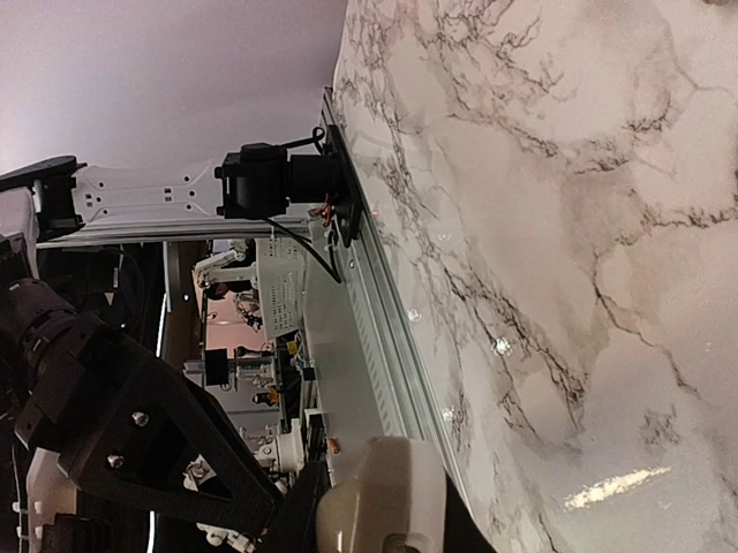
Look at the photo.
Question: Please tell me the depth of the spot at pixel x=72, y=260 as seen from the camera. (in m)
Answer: 0.824

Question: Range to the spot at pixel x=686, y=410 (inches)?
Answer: 3.3

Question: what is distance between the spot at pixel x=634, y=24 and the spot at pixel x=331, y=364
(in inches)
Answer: 23.6

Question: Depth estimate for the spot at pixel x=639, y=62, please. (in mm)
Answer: 92

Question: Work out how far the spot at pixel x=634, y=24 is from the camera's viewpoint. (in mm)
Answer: 89

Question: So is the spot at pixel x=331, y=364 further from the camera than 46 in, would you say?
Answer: no

